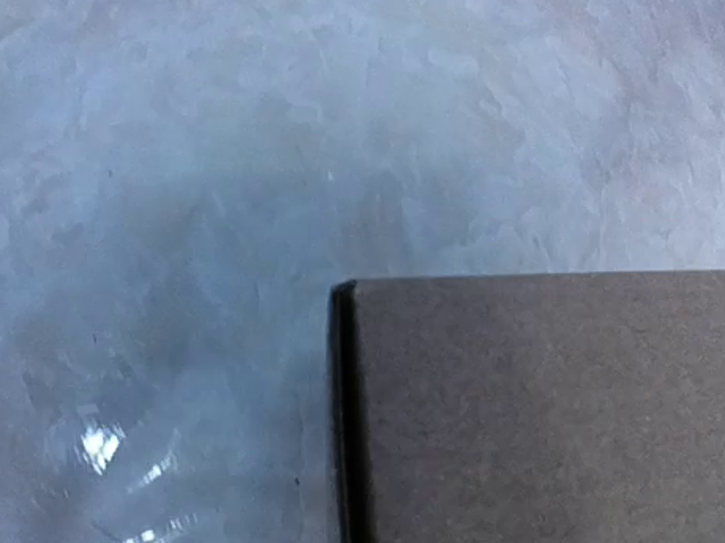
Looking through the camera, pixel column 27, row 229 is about 17.8 cm away.
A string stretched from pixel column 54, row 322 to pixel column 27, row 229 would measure 3.7 cm.
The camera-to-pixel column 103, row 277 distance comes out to 18.1 cm.
